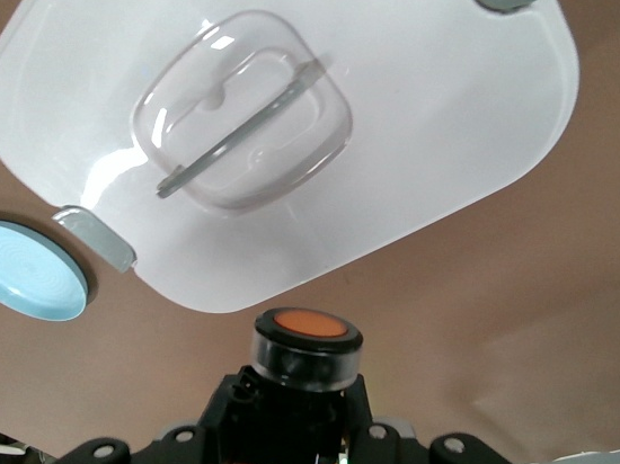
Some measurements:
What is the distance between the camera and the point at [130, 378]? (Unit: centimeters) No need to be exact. Close to 77 cm.
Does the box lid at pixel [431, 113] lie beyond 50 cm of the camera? No
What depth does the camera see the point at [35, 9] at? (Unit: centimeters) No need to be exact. Looks like 23 cm.
